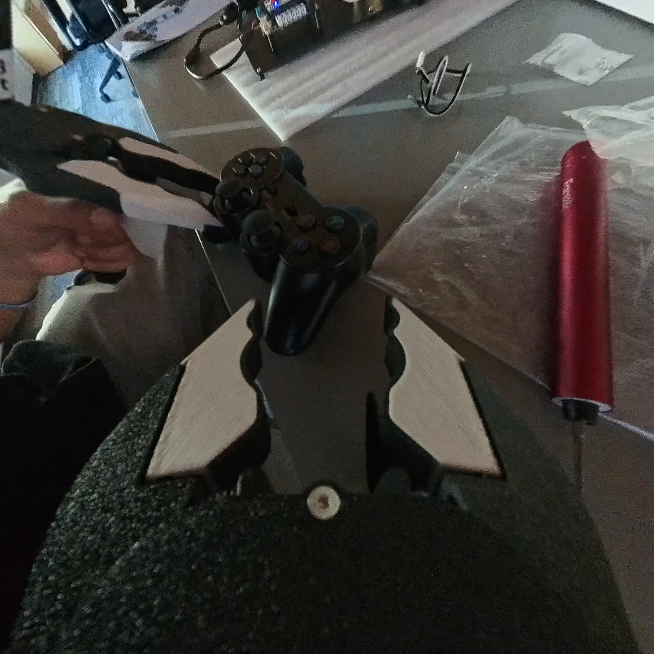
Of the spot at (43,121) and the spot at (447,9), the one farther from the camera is the spot at (447,9).
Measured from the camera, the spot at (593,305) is 12.7 centimetres away.
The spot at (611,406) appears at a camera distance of 11.2 centimetres.
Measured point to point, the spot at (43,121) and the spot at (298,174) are 17.7 centimetres apart.
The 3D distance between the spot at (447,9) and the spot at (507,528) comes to 46.0 centimetres.
